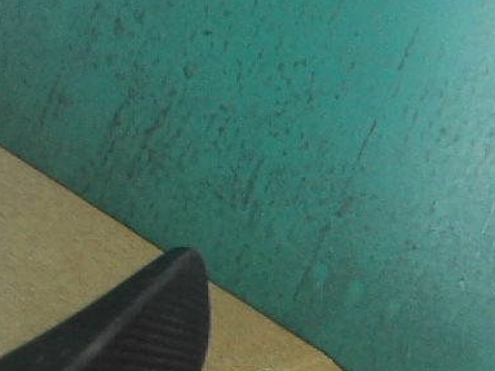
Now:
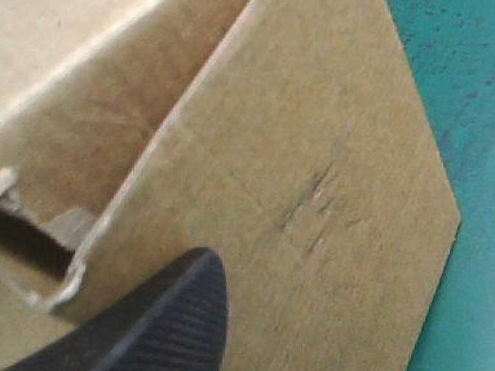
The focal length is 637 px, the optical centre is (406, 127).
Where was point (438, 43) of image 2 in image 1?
[288, 169]
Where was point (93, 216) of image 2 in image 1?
out of view
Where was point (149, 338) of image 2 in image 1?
on the gripper
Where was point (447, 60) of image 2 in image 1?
[299, 188]
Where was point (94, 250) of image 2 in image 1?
out of view
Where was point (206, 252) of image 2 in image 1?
on the gripper
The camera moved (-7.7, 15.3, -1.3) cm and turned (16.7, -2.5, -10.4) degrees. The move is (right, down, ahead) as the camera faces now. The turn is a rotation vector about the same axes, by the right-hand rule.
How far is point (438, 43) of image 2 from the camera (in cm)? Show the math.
Match in image 1: (288, 169)
Lens distortion: small
Without the rotation = (288, 169) rotated by (-16.7, 2.5, 10.4) degrees = (287, 341)
Disparity in y = 341 - 43 = 298 px
Pixels from centre = 341 - 127 = 214 px
Depth = (focal length × move down - pixels from centre × move ahead) / disparity = (637 × 15.3 - 214 × (-1.3)) / 298 = (9746.1 - (-278.2)) / 298 = 10024.3 / 298 = 33.6 cm
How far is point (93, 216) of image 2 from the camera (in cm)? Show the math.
Match in image 1: out of view, so can't triangulate
Depth ≈ 10.5 cm
